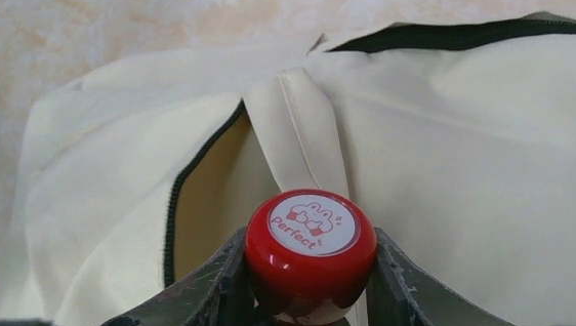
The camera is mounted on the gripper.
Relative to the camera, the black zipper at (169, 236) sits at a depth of 163 mm.
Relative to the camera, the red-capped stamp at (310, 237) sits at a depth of 111 mm.
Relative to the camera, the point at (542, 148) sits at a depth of 191 mm.
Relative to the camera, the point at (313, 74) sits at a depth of 220 mm.
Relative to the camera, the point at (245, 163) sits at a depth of 205 mm.
